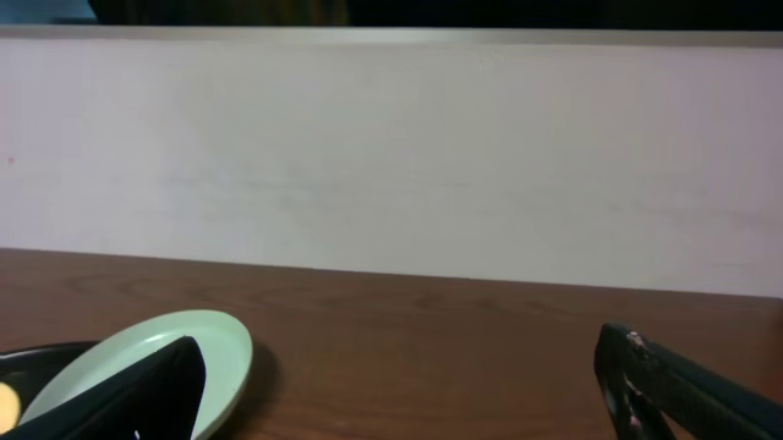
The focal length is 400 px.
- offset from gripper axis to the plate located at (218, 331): left by 0.178 m / down by 0.207 m
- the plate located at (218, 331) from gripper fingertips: 0.372 m
